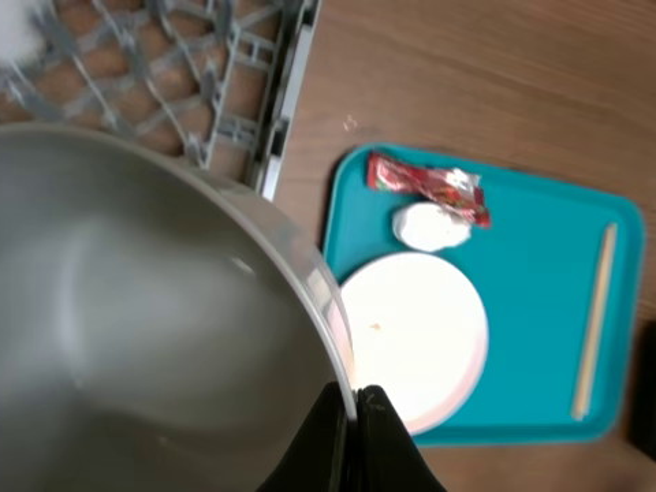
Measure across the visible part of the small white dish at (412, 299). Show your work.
Real size ≈ 19.0 cm
Edges: (407, 253), (429, 428)
Apparent size = √((429 − 407)² + (428 − 253)²) = 176 px
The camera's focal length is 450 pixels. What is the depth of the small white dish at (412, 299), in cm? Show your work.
Distance = focal length × real size / apparent size = 450 × 19.0 / 176 = 48.6 cm
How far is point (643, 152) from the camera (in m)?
0.568
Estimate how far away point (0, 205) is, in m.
0.102
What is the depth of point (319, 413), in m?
0.077
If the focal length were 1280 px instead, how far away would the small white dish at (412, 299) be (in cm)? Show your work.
Distance = focal length × real size / apparent size = 1280 × 19.0 / 176 = 138.2 cm
